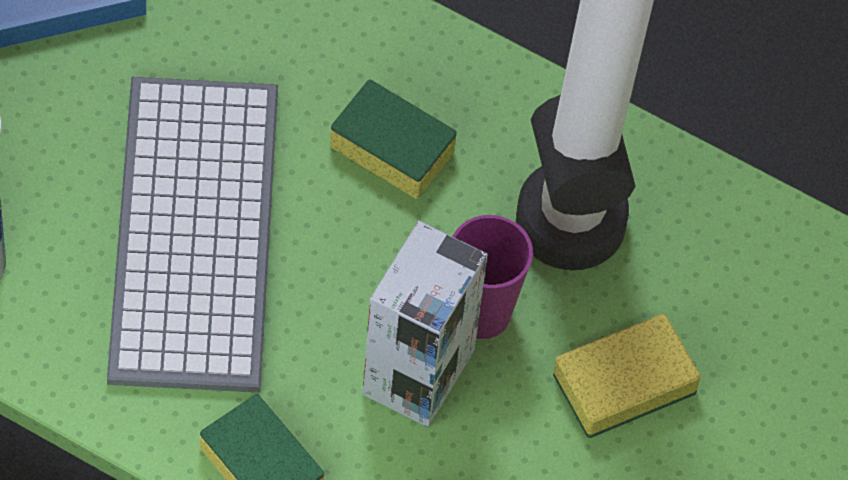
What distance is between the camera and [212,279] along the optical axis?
3.26 m

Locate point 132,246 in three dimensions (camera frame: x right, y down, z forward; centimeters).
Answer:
(-25.1, 0.6, 327.3)

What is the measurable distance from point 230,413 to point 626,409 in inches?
13.12

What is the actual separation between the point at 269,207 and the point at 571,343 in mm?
288

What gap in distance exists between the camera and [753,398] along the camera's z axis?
325.1 cm

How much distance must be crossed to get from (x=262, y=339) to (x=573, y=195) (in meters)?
0.29

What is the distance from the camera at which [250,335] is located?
3.24m

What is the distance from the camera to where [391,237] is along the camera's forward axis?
130.30 inches

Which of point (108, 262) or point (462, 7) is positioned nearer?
point (108, 262)

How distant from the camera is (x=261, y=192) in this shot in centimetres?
330.9

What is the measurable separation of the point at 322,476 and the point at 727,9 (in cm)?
128.1

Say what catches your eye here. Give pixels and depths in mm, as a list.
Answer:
- cup (499, 269): 3253 mm

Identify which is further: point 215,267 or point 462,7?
point 462,7

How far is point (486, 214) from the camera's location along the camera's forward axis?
10.912 ft

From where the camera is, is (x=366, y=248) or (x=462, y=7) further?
(x=462, y=7)

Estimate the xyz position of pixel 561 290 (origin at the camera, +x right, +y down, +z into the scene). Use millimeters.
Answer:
(119, 44, 3293)

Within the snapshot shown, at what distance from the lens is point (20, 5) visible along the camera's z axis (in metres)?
3.40

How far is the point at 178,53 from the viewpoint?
339.0 centimetres
